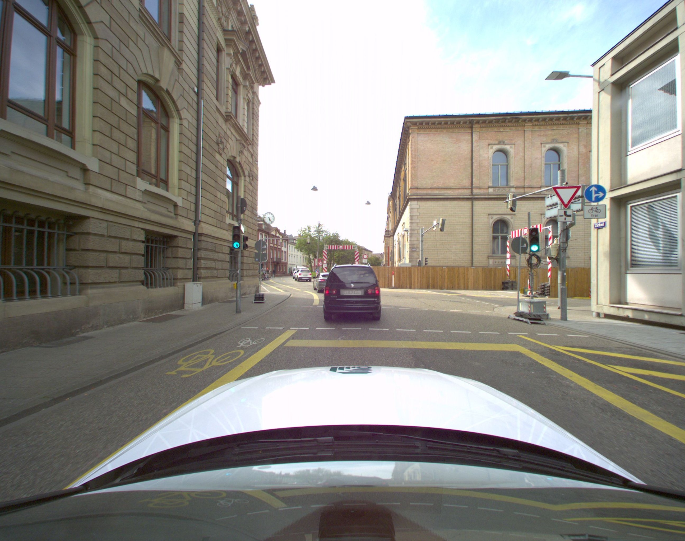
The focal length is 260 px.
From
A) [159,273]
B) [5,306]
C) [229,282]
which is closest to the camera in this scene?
[5,306]

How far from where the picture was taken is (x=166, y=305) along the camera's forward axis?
338 inches

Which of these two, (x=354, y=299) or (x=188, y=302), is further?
(x=188, y=302)

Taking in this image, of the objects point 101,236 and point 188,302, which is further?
point 188,302

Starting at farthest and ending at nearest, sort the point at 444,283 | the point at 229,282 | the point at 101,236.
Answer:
1. the point at 444,283
2. the point at 229,282
3. the point at 101,236

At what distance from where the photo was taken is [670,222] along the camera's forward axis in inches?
279

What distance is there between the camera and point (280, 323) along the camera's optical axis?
7.43 meters

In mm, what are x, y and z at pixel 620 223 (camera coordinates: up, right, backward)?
(1452, 8893, -8329)

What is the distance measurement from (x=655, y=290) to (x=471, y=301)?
7.03 m

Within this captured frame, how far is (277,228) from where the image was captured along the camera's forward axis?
69.1 meters

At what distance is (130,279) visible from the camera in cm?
720

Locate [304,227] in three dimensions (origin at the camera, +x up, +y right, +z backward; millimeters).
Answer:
(9743, -10257, -60739)

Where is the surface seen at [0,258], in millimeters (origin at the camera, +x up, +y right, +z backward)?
(184, -6011, -4447)

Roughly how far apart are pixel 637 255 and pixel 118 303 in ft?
49.5

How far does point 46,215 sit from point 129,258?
1.84 metres

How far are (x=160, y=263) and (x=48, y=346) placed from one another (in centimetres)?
481

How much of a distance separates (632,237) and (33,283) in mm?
16565

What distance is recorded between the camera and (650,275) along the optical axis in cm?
749

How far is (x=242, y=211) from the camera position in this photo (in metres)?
9.26

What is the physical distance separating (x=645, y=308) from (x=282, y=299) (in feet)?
44.5

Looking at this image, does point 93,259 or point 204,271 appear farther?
point 204,271

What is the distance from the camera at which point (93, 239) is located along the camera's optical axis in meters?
6.13

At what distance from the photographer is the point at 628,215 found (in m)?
8.10
